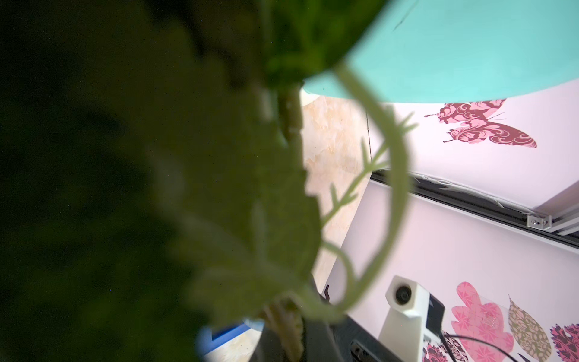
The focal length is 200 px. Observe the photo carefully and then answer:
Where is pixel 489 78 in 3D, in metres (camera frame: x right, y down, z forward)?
(0.087, -0.040, 0.088)

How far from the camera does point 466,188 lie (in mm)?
572

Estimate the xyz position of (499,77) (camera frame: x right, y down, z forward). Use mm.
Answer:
(89, -39, 86)

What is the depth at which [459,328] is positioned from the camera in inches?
18.77

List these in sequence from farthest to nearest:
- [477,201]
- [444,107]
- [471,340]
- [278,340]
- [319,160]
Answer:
[477,201], [471,340], [444,107], [319,160], [278,340]

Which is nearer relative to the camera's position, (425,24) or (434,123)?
(425,24)

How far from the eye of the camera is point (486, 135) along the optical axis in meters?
0.413

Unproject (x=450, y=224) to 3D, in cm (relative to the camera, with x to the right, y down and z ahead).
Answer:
(45.6, 13.4, 57.9)

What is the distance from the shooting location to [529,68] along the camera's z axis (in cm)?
7.9

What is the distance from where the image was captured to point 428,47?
88 mm

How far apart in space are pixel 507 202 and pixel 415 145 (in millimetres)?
274

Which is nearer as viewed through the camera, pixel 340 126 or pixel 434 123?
pixel 340 126

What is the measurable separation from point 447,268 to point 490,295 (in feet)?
0.298

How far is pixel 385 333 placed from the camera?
207mm

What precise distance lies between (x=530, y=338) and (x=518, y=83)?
652 mm

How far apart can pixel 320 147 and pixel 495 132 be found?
0.373 metres

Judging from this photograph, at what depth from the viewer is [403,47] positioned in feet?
0.306

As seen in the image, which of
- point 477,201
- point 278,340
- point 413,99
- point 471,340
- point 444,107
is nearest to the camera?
point 278,340

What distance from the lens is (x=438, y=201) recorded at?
0.610m

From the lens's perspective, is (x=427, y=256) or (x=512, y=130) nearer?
(x=512, y=130)

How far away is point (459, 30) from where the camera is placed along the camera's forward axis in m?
0.077

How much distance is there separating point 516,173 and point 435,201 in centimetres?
19.3
